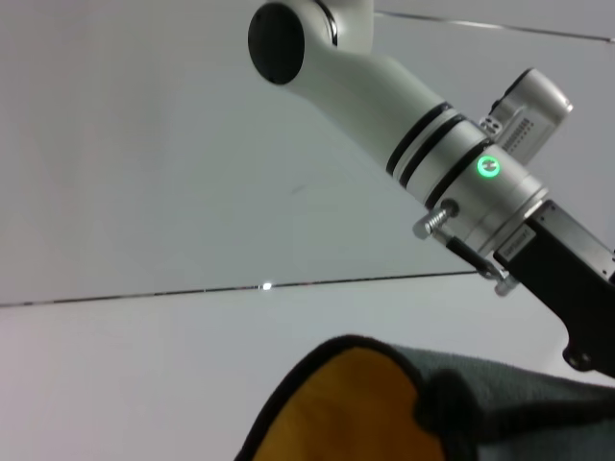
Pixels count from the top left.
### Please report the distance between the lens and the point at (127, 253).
76.4 centimetres

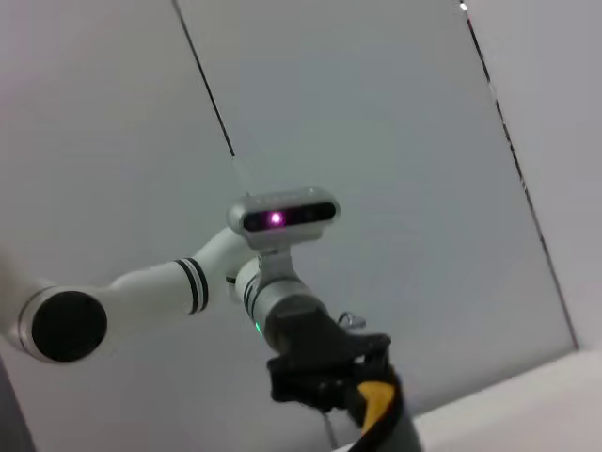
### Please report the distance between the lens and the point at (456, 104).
83.6 centimetres

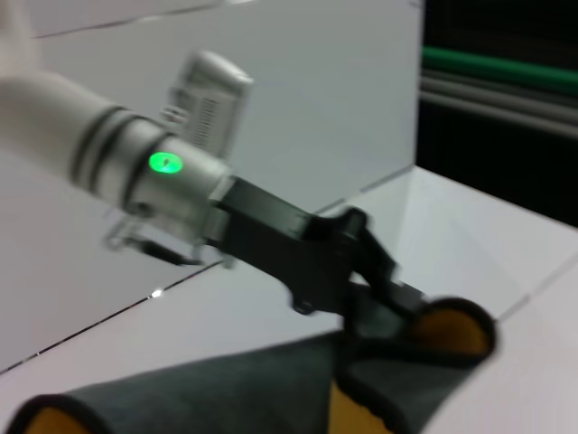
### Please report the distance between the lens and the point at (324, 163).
95.9 centimetres

